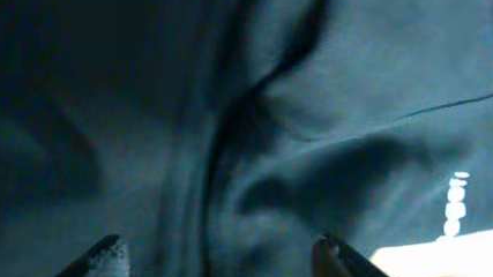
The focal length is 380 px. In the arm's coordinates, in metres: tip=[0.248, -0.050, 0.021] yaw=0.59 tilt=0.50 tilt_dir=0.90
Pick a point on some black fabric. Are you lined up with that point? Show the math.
Black fabric: pixel (234, 79)
Going straight down, the gripper lands at: (171, 194)
Gap right in the image ≈ 0.023 m
Gap up in the image ≈ 0.036 m
Image right, in the arm's axes = (cos(yaw), sin(yaw)) = (cos(0.59), sin(0.59)) = (0.831, 0.556)
Image up, in the arm's axes = (-sin(yaw), cos(yaw)) = (-0.556, 0.831)
Move = gap right × image right + gap up × image up = 0.023 × (0.831, 0.556) + 0.036 × (-0.556, 0.831) = (-0.001, 0.043) m
Goal = tip + move = (0.248, -0.050) + (-0.001, 0.043) = (0.247, -0.007) m
Distance to move = √((-0.001)² + 0.043²) = 0.043 m
Lined up (within 0.02 m)? 0.043 ≥ 0.02, so no
